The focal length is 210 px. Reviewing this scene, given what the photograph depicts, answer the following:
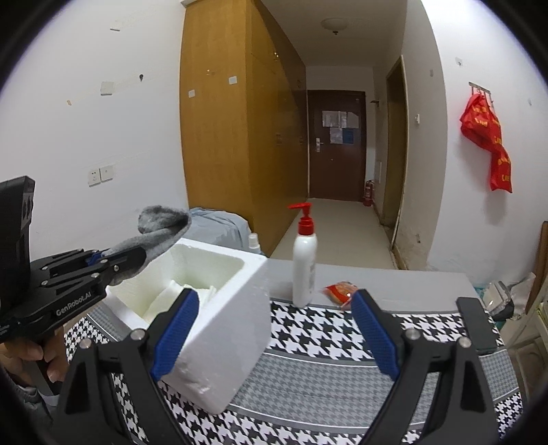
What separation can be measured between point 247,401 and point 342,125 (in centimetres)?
383.9

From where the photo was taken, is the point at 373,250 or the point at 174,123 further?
the point at 373,250

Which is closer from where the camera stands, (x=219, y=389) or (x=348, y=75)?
(x=219, y=389)

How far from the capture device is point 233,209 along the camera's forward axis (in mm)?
1551

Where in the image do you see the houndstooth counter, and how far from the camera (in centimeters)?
[315, 338], 31.8 centimeters

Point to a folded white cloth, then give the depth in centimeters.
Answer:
(165, 297), 28.6 centimeters

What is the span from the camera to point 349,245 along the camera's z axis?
2.170m

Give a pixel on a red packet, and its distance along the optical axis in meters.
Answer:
(338,291), 0.397 meters

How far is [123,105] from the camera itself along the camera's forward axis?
846 mm

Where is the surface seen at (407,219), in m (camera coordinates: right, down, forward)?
(1.189, -0.124, 1.605)

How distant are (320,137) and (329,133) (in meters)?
0.194

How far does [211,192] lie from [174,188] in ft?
0.969

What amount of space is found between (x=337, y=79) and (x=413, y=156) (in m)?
2.497

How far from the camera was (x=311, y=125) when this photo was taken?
11.025 ft

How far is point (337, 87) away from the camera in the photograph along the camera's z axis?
2.912 m

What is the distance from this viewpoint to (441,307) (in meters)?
0.325

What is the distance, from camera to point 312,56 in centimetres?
244.5

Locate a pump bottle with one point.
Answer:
[304, 263]

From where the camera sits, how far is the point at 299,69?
248.8cm

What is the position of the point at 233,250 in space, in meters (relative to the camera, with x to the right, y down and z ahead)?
(-0.056, 0.024, 0.282)

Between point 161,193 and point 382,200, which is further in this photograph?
point 382,200
